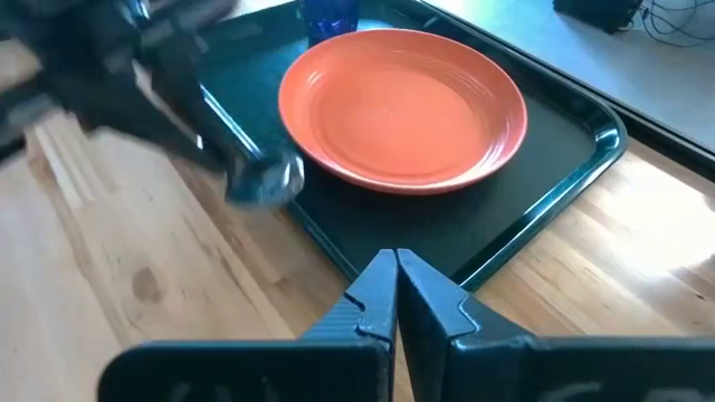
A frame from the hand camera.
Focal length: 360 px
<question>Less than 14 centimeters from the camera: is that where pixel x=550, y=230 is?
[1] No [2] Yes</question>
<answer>1</answer>
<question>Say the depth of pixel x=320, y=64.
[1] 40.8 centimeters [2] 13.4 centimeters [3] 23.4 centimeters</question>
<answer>1</answer>
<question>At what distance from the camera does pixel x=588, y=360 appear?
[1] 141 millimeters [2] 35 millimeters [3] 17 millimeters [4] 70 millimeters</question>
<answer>2</answer>
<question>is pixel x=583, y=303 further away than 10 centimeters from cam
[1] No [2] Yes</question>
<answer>2</answer>
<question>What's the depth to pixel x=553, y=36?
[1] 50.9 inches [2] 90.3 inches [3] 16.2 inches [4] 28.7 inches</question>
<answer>2</answer>
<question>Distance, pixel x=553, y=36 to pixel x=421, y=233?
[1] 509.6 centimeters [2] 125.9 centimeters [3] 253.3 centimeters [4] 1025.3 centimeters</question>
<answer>3</answer>
